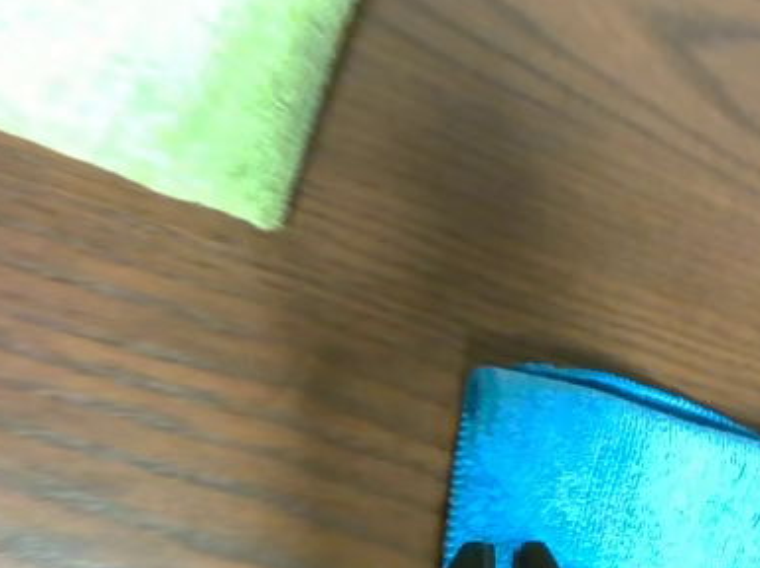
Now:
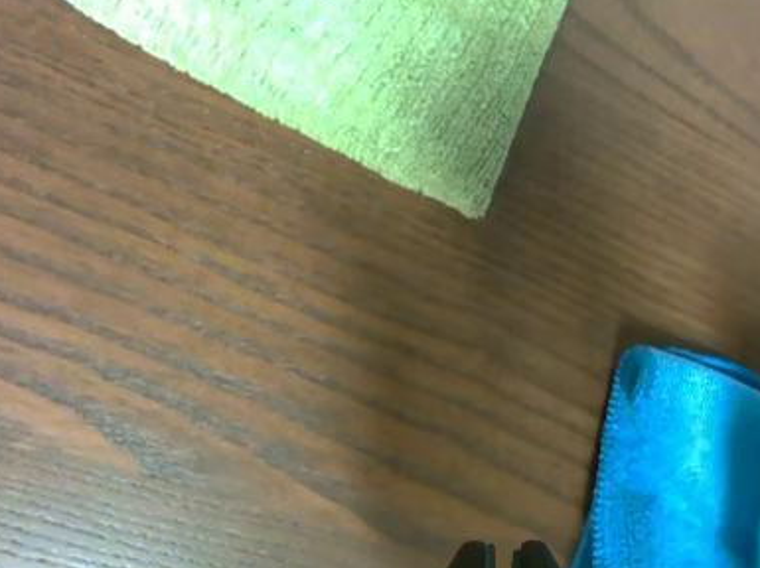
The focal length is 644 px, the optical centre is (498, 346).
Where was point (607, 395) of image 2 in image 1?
[456, 425]
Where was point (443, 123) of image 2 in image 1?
[203, 117]
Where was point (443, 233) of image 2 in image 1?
[235, 251]
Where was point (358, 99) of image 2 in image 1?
[80, 94]
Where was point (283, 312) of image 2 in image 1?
[22, 367]
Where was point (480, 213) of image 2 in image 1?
[275, 223]
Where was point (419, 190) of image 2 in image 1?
[196, 200]
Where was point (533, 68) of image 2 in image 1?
[321, 44]
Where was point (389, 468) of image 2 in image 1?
[181, 546]
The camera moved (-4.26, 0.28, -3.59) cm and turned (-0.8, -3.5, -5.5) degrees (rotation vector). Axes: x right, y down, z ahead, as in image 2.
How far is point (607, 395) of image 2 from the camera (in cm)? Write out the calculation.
Same point in image 1: (456, 425)
Lens distortion: small
With the camera's turn undone = (456, 425) rotated by (0.8, 3.5, 5.5) degrees = (488, 413)
Shift in x = 488 - 607 = -119 px
Pixels from centre = 488 - 498 = -10 px
Depth = (focal length * move right - pixels from centre * move ahead) / shift = (644 * (-4.26) - (-10) * (-3.59)) / (-119) = (-2743.44 - 35.9) / (-119) = -2779.34 / (-119) = 23.4 cm
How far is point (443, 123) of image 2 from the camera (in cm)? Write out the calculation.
Same point in image 1: (203, 117)
Lens distortion: small
With the camera's turn undone = (203, 117) rotated by (0.8, 3.5, 5.5) degrees = (271, 88)
Shift in x = 271 - 443 = -172 px
Pixels from centre = 271 - 498 = -227 px
Depth = (focal length * move right - pixels from centre * move ahead) / shift = (644 * (-4.26) - (-227) * (-3.59)) / (-172) = (-2743.44 - 814.93) / (-172) = -3558.37 / (-172) = 20.7 cm
